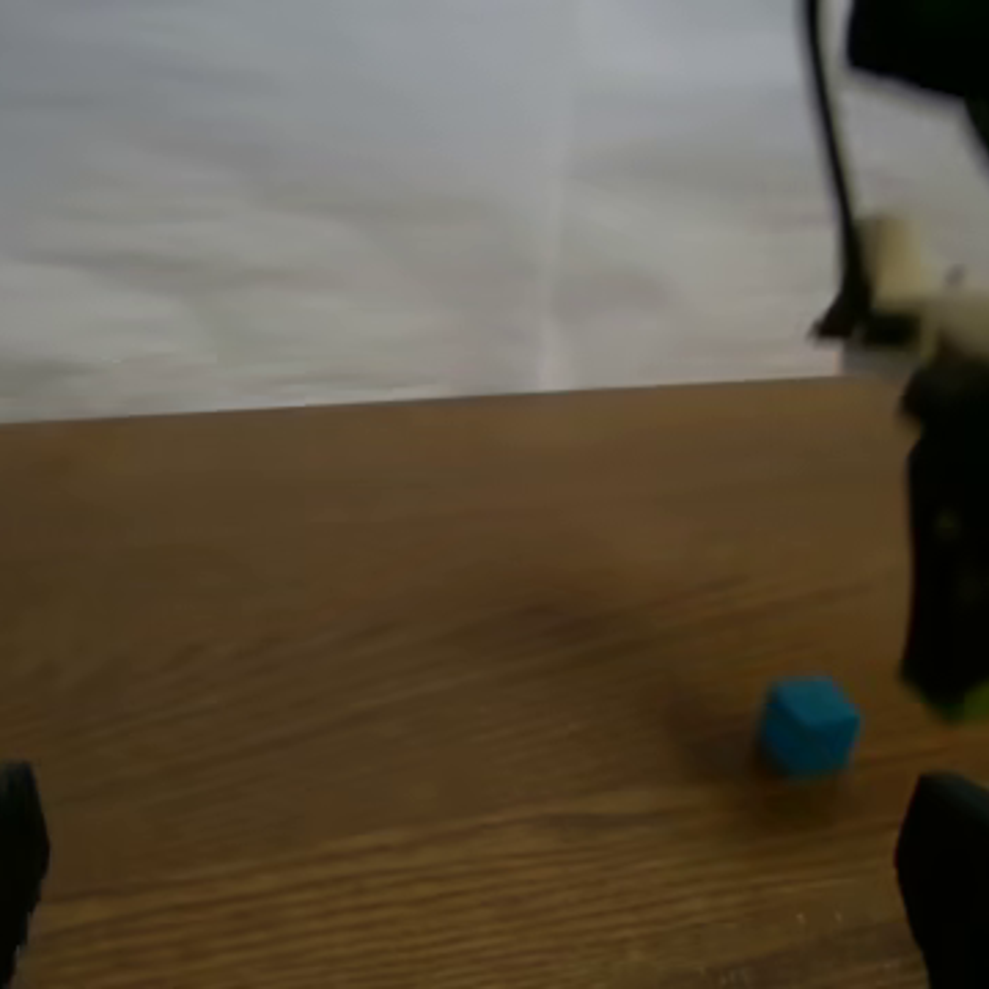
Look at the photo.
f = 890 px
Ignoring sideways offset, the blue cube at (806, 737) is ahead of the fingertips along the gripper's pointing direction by 0.204 m.
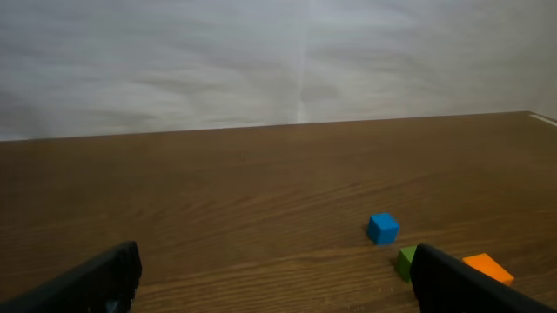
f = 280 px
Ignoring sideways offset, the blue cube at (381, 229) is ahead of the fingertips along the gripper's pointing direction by 0.205 m.
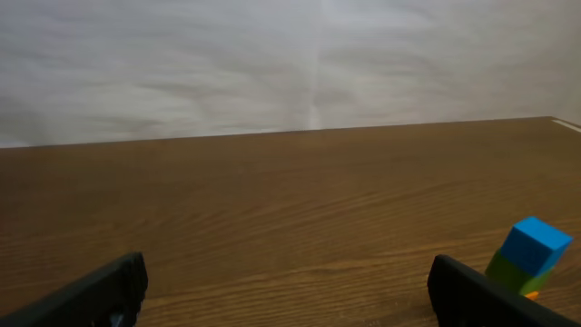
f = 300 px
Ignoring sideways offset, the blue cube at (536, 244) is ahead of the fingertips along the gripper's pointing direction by 0.100 m.
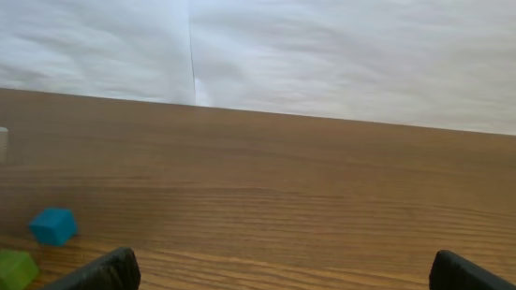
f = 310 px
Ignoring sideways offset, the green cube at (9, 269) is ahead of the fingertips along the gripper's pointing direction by 0.108 m.
